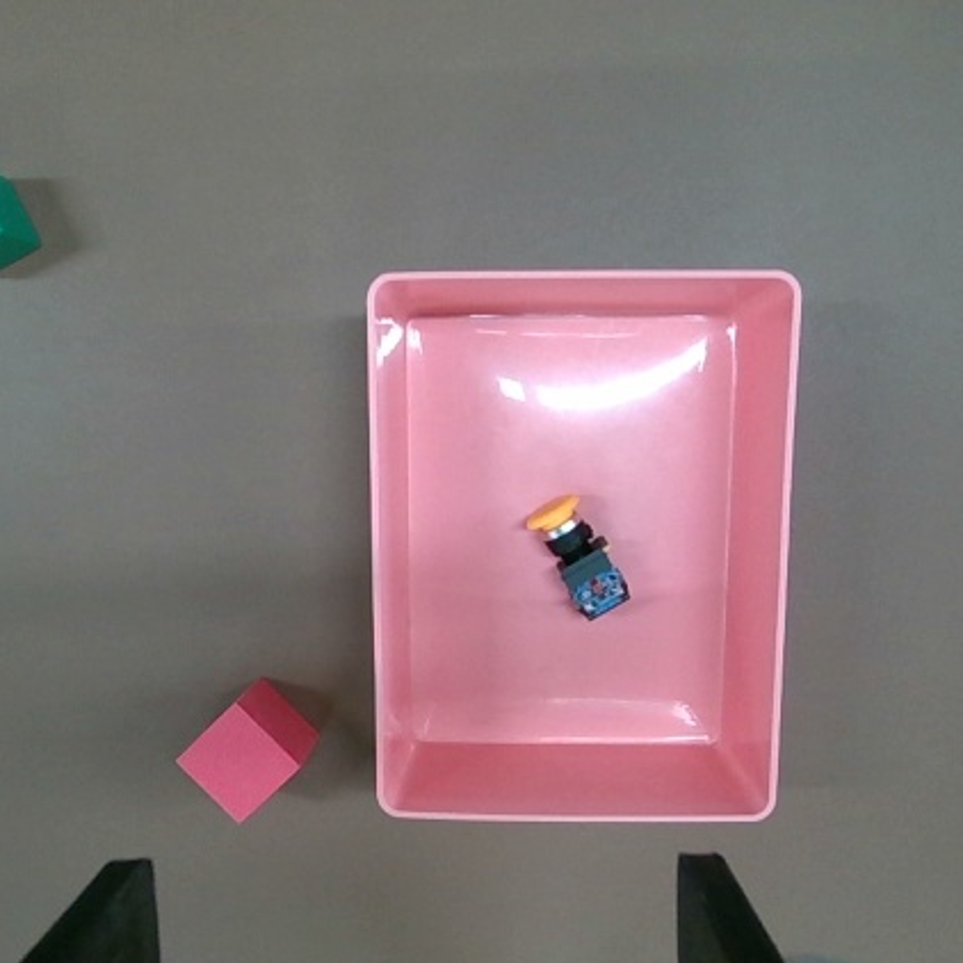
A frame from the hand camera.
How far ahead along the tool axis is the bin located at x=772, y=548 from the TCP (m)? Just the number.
0.359
